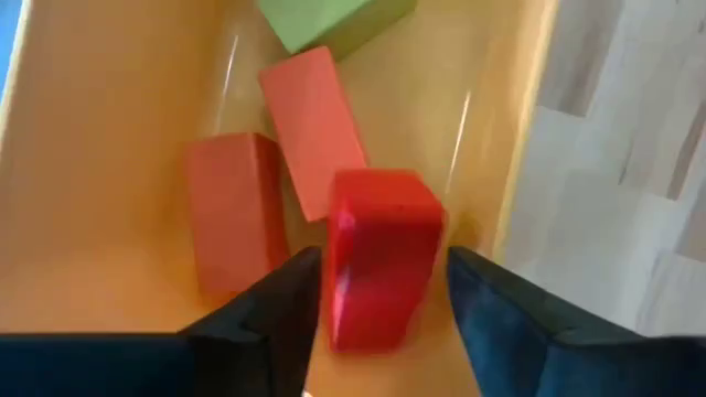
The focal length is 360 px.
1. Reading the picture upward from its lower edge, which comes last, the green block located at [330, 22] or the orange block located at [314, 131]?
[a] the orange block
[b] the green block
[b] the green block
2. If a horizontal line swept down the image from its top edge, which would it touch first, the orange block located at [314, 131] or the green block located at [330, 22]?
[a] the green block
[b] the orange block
[a] the green block
